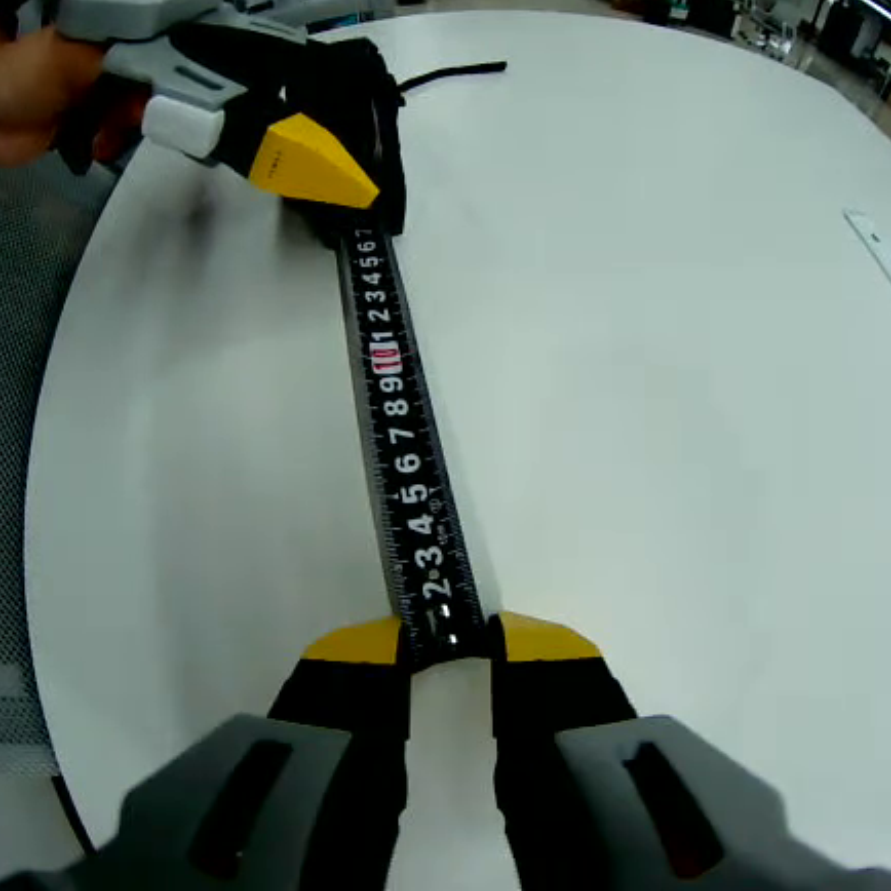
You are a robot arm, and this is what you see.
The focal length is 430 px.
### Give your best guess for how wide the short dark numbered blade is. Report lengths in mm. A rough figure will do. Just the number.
23

